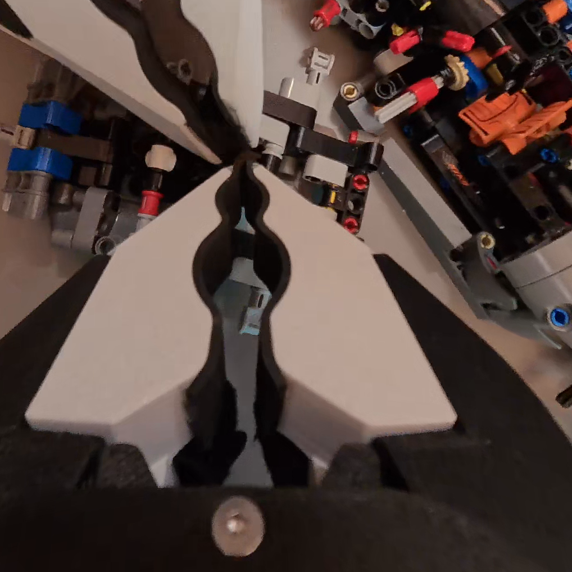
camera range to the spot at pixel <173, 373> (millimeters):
72
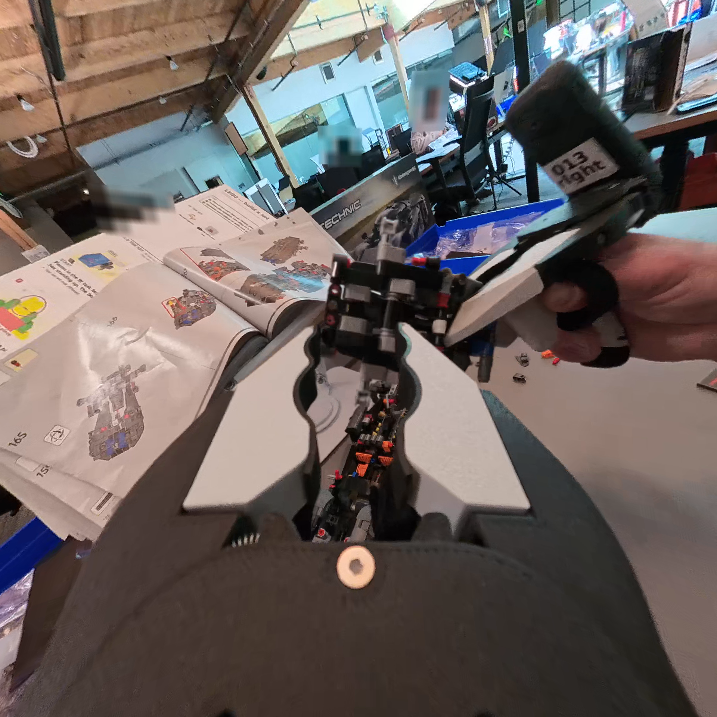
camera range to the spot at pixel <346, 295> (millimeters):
160
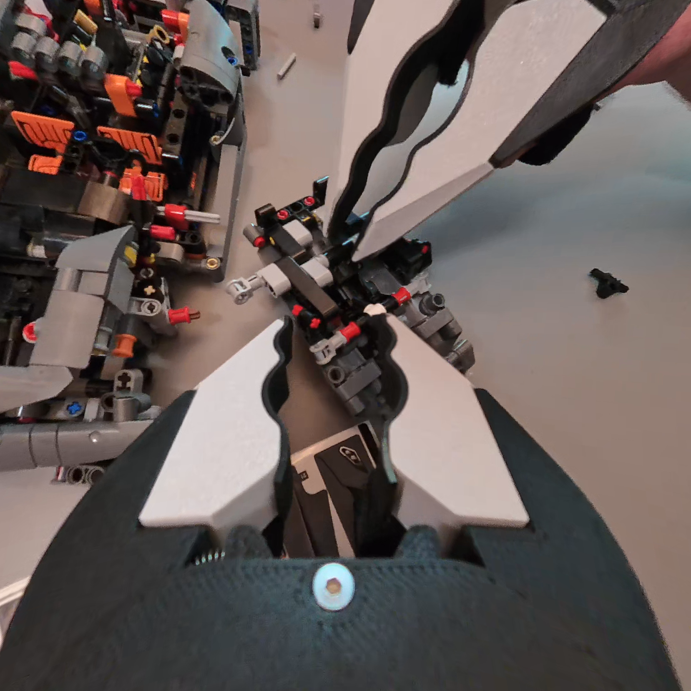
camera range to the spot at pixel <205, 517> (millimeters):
60
